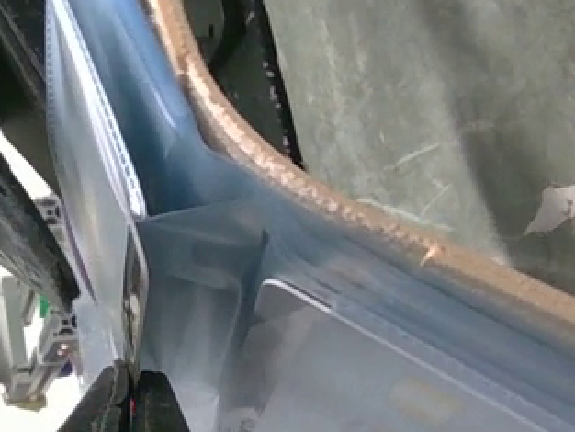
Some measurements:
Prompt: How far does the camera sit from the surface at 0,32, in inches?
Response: 6.6 inches

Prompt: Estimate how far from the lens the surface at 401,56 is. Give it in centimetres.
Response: 25.7 centimetres

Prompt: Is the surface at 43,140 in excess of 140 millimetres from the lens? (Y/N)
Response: Y

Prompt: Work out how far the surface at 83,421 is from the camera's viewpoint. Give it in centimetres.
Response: 10.7 centimetres

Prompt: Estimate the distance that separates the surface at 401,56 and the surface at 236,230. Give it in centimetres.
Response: 15.3 centimetres

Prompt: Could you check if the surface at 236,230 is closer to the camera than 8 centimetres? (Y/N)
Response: N

